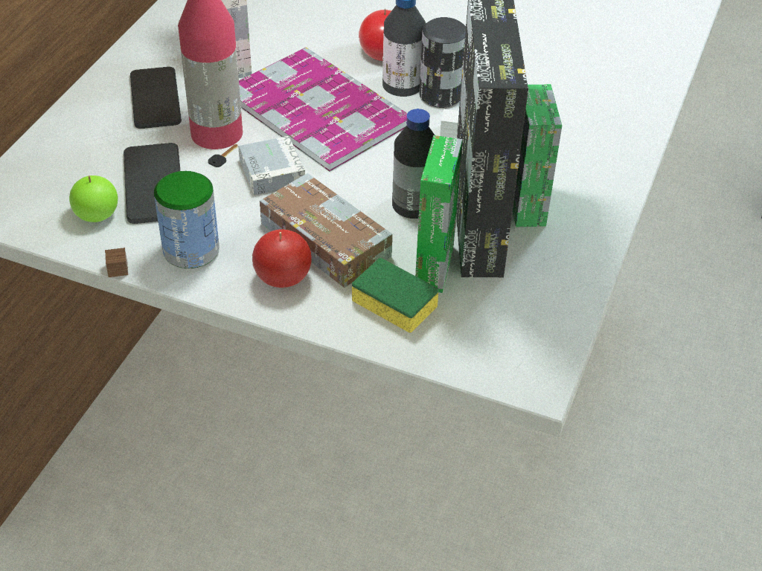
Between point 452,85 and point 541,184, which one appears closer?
point 541,184

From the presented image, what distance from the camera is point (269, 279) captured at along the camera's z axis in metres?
1.498

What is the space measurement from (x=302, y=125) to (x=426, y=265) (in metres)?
0.367

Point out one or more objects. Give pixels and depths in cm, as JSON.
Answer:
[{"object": "sponge", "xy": [395, 294], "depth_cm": 148.0}, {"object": "key", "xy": [220, 158], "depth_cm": 170.7}]

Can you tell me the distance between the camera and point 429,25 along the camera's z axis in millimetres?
1743

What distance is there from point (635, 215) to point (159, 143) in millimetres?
682

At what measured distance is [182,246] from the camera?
4.985ft

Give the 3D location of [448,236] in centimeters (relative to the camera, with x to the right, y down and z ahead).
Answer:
(8.3, -6.0, 147.9)

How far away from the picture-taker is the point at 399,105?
1807 millimetres

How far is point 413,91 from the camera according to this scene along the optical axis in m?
1.823

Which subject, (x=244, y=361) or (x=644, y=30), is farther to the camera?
(x=244, y=361)

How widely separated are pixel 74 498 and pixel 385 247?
40.10 inches

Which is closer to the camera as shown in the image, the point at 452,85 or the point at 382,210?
the point at 382,210

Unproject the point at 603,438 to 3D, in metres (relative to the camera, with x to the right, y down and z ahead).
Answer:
(0.444, 0.304, 2.375)

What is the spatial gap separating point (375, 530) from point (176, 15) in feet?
3.246

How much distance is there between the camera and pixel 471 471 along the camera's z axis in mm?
2312

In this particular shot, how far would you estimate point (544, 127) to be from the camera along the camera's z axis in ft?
4.923

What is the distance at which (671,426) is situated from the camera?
2400 mm
